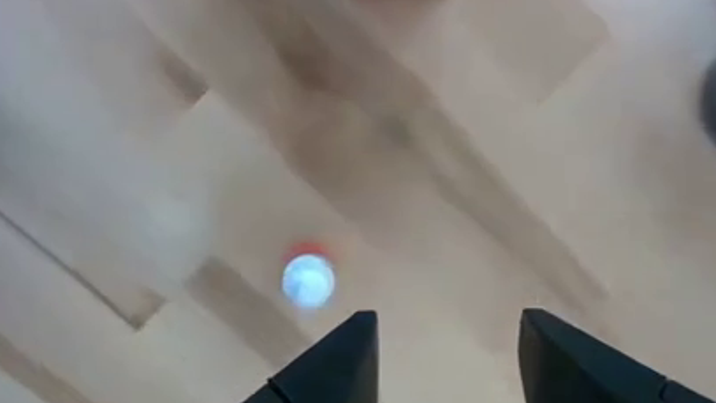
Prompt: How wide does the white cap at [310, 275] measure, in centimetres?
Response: 1.8

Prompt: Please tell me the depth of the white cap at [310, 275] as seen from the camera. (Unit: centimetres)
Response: 19.0

